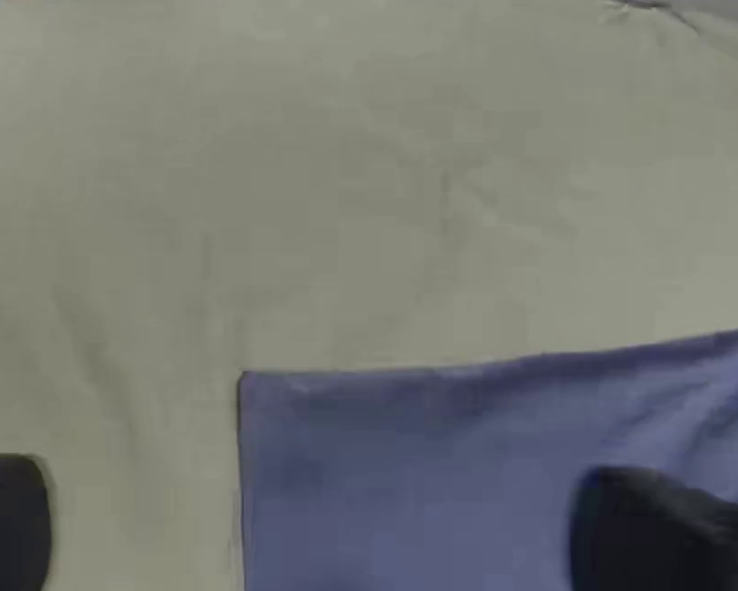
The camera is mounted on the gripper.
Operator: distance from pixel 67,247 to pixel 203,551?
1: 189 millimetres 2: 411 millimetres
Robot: 1: 189 millimetres
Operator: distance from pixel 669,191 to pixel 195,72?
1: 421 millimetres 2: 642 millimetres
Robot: 1: 421 millimetres
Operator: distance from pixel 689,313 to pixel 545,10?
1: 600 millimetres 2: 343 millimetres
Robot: 1: 600 millimetres
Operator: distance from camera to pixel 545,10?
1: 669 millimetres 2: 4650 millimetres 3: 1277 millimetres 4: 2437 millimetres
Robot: 1: 669 millimetres
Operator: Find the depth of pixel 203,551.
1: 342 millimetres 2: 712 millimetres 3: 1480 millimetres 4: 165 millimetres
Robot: 4: 165 millimetres
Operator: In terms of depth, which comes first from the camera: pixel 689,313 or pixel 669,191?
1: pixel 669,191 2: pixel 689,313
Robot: 2: pixel 689,313
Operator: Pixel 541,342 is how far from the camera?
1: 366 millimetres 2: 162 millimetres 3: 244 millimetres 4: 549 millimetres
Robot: 3: 244 millimetres
